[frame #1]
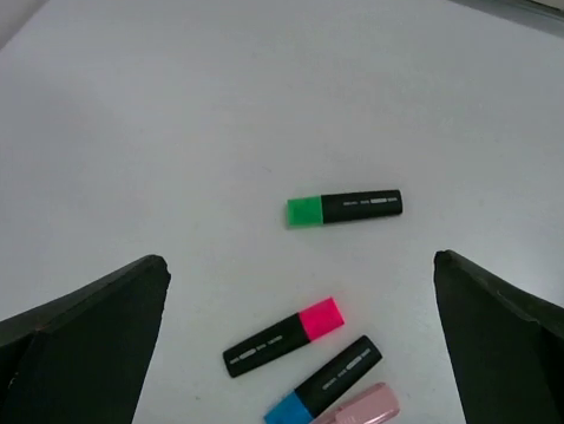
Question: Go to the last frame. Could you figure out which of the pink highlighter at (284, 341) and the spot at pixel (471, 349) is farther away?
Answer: The pink highlighter at (284, 341).

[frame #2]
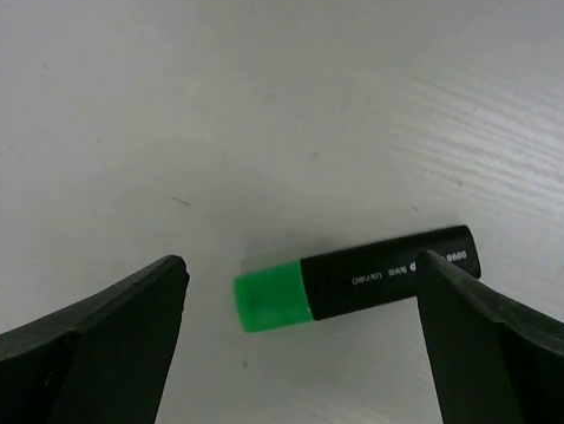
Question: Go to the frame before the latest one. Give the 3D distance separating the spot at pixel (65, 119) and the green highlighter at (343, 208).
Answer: 0.334 m.

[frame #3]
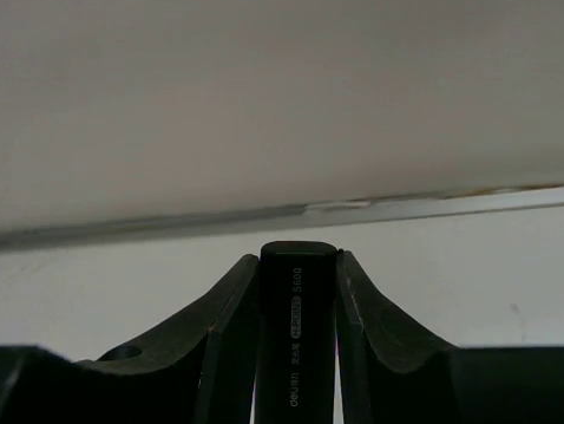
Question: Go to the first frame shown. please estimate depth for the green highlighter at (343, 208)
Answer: 0.415 m.

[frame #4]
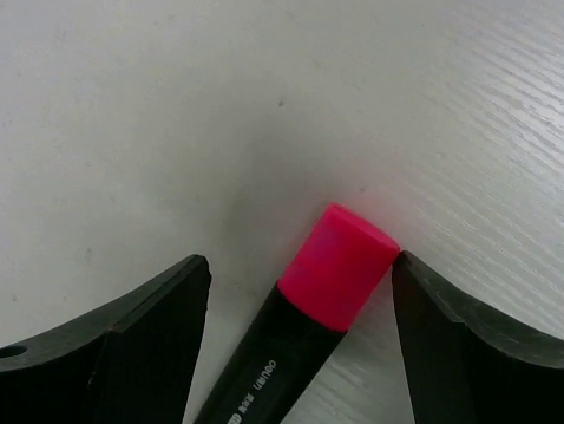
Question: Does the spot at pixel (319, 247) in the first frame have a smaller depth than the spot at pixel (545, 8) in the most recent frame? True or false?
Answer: False.

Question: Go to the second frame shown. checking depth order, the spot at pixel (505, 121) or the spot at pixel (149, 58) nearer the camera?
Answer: The spot at pixel (505, 121).

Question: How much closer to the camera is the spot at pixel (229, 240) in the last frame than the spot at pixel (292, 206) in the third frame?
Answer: 0.444 m.

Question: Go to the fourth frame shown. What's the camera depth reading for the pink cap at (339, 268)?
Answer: 0.140 m.

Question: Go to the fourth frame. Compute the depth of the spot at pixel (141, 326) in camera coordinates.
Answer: 0.094 m.

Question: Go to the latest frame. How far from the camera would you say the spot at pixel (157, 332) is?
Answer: 0.103 m.

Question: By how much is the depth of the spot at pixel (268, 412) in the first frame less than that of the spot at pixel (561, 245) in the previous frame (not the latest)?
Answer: 0.091 m.

